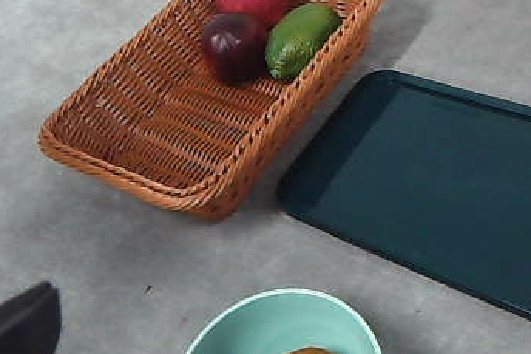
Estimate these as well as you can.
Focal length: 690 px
Ignoring sideways offset, the dark flat plate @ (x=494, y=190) is ahead of the fingertips along the tool axis by 34.2 cm.
The TCP must translate sideways to align with the dark flat plate, by 12.7 cm to the right.
